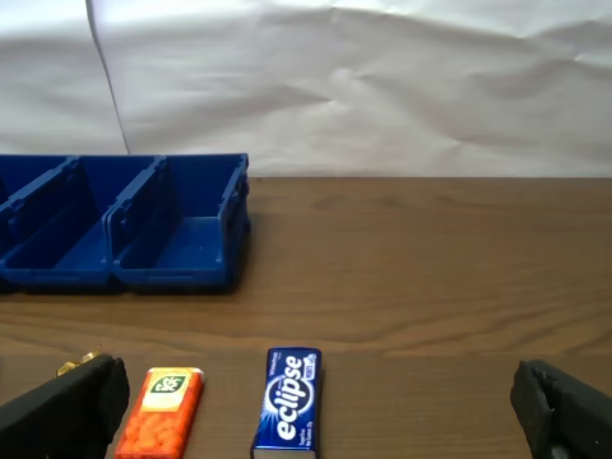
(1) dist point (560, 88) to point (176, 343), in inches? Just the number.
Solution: 22.1
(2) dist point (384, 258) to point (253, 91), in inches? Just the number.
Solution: 11.4
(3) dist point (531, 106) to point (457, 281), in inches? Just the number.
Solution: 12.4
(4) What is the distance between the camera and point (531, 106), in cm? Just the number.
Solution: 55.7
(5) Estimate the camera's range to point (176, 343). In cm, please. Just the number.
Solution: 33.8
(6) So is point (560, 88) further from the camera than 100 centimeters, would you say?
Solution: no
